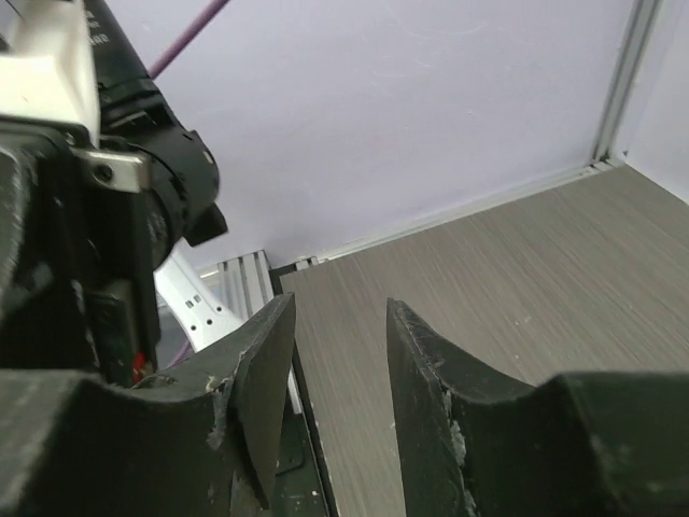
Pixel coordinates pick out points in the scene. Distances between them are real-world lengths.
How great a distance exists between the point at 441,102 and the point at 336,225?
0.292 metres

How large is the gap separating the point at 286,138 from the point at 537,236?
0.451m

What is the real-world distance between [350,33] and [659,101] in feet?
1.834

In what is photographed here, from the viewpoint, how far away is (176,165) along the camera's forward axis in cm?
19.9

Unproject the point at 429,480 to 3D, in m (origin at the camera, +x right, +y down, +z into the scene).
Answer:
(0.015, 0.041, 0.076)

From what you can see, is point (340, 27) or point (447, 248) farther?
point (447, 248)

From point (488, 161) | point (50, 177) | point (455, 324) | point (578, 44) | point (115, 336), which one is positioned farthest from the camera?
point (488, 161)

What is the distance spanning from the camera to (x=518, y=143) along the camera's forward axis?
811mm

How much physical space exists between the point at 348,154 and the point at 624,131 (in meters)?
0.551

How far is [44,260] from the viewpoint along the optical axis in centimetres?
11.2

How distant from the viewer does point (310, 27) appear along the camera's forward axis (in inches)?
22.50

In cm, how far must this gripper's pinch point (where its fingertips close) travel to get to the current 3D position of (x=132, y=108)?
13.7

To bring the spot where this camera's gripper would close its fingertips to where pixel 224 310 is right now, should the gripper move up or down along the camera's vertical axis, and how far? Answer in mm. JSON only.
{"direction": "down", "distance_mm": 42}

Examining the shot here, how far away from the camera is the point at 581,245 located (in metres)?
0.687

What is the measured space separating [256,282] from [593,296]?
53.7cm

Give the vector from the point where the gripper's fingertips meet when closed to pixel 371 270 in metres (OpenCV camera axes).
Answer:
(0.047, 0.004, 0.573)

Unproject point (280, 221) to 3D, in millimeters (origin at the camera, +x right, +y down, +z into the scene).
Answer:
(-121, -68, 778)

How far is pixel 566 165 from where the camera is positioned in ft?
2.916

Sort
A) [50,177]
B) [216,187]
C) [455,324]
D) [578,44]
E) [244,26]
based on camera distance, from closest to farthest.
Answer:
[50,177] < [216,187] < [244,26] < [455,324] < [578,44]

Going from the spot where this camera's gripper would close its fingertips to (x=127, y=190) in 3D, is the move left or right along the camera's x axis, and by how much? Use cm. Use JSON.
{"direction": "left", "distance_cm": 6.1}

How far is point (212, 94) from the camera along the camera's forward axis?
0.593 m

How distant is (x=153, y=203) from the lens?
0.579ft

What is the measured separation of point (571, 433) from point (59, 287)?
0.429 ft

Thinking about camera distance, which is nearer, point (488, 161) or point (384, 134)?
point (384, 134)

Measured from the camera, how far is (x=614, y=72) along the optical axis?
0.759 meters

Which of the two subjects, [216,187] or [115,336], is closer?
[115,336]

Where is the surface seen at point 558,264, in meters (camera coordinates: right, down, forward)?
(0.337, 0.010, 0.666)
